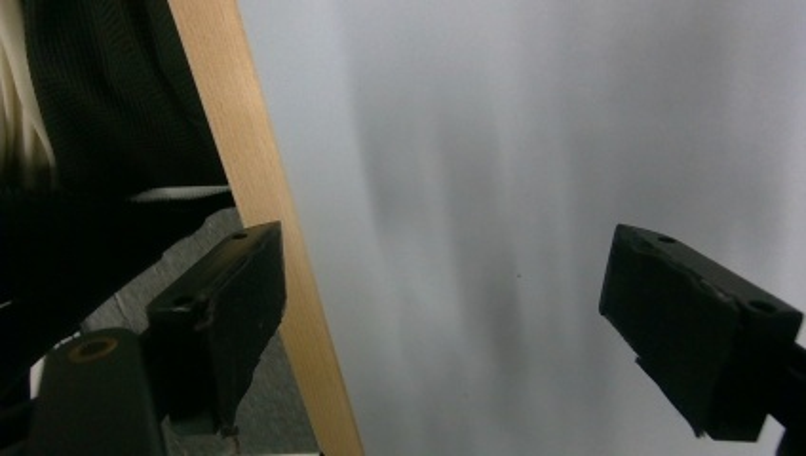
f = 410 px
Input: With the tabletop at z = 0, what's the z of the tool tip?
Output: The drop is 4.2 centimeters.
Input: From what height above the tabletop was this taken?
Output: The camera is at 14.7 centimeters.
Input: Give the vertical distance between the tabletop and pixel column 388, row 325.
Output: Its height is 0.0 centimeters.
